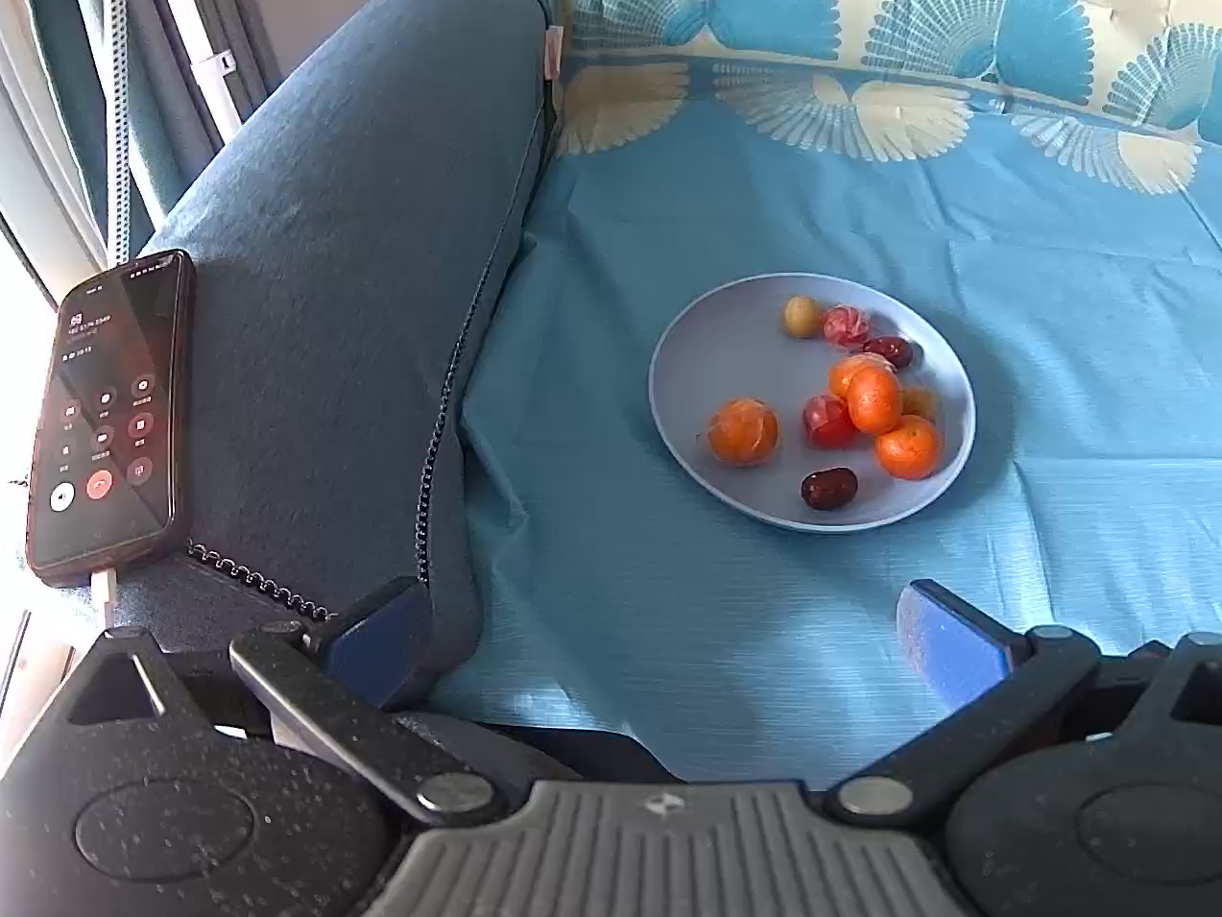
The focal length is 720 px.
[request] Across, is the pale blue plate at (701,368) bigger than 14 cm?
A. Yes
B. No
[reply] A.
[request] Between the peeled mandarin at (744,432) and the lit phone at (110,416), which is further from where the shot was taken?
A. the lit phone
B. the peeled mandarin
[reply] B.
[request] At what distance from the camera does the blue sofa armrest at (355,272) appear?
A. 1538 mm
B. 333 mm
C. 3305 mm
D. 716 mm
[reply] B.
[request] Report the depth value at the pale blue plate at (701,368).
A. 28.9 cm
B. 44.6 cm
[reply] B.
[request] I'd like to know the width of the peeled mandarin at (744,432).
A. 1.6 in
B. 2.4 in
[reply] A.
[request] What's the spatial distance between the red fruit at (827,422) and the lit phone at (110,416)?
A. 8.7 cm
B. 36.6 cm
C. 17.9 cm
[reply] B.
